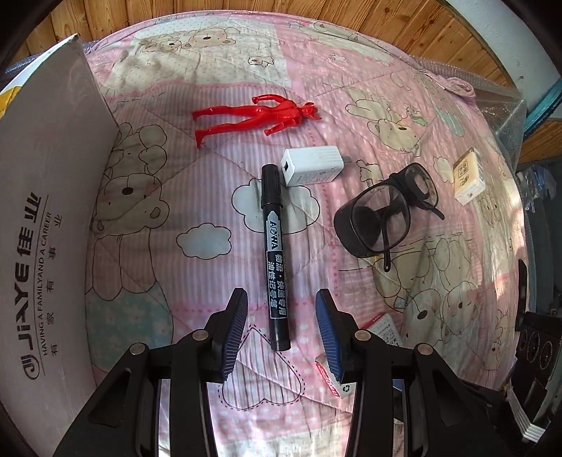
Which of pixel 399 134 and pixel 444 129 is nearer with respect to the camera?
pixel 399 134

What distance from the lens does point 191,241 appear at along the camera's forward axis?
0.145m

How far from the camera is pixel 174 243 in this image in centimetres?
14.2

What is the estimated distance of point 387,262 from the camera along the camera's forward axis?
0.530 ft

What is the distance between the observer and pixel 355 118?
0.210 metres

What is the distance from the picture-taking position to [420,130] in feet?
0.789

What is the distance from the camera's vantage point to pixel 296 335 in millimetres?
145

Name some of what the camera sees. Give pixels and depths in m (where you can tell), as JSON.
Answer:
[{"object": "grey cardboard box", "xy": [45, 218]}, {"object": "black AOWA marker pen", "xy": [274, 257], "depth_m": 0.145}]

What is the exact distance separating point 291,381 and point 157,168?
199mm

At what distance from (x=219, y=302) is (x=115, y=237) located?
3.83 inches

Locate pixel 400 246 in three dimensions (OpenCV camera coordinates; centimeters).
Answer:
(11.3, 0.8, 18.2)

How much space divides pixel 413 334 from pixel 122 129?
1.138 ft

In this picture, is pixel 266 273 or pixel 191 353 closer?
pixel 191 353

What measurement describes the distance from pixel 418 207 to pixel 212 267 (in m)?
0.204

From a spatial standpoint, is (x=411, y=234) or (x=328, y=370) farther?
(x=411, y=234)

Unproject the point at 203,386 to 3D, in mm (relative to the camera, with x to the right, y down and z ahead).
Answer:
(-25, 48, 54)

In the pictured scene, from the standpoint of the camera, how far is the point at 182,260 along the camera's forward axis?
0.141m

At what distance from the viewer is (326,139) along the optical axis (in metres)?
0.193
